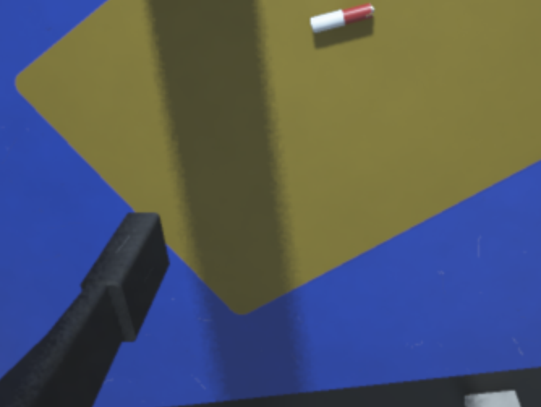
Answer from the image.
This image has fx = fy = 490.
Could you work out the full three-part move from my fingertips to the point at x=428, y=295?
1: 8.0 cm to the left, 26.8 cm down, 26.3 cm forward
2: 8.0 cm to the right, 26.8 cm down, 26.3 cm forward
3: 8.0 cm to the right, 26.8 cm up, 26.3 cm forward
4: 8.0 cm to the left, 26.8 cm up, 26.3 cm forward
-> 2
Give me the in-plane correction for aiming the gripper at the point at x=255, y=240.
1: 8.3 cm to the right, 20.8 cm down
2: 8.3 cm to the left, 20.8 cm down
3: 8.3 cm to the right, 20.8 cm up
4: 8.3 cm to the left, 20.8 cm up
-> 2
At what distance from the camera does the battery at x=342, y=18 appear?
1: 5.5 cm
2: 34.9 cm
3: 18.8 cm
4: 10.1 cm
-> 2
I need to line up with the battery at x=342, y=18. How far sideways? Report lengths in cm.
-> 0.7 cm to the left.
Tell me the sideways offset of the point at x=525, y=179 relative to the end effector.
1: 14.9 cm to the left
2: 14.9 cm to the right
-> 2
